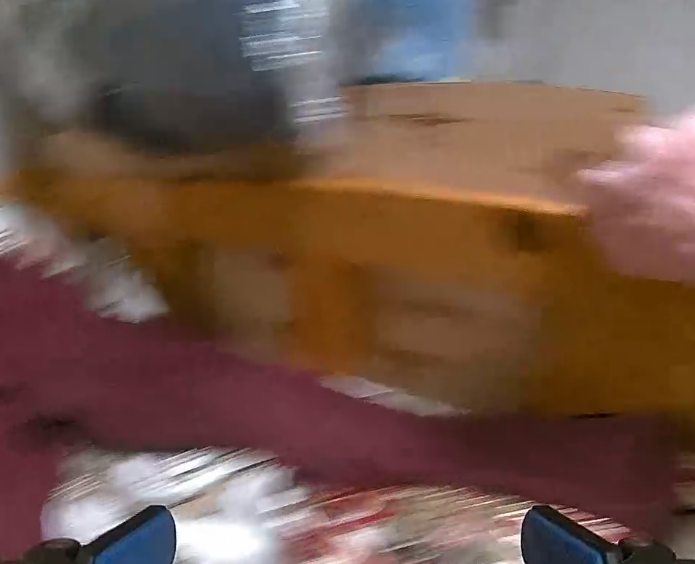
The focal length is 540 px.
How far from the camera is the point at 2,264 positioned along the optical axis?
1.506 feet

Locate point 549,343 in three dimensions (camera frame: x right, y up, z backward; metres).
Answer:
(0.110, -0.031, -0.280)

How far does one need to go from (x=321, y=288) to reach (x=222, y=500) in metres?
0.171

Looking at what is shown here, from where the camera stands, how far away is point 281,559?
197mm

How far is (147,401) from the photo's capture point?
0.355 metres

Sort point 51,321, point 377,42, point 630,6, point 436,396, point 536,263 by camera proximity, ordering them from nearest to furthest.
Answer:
point 536,263 → point 377,42 → point 436,396 → point 51,321 → point 630,6

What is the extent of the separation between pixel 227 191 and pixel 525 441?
280 millimetres

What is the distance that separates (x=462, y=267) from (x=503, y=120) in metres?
0.091

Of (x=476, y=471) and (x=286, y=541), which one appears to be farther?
(x=476, y=471)

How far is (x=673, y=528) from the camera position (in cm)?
19.2

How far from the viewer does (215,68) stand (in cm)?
28.5

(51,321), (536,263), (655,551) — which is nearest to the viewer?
(655,551)

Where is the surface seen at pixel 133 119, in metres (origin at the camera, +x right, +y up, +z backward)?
(-0.150, 0.122, -0.356)

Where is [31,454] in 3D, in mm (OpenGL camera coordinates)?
(-213, -106, -305)

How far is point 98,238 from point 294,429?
1.241 ft

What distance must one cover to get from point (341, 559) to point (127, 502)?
0.156 metres

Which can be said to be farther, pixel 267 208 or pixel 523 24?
pixel 523 24

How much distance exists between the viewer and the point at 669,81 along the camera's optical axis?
1970mm

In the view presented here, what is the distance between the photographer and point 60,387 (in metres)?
0.358

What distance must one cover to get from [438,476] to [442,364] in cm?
12.2

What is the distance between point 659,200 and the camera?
174mm

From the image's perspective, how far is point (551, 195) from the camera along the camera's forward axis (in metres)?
0.274

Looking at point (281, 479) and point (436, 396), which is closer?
point (281, 479)
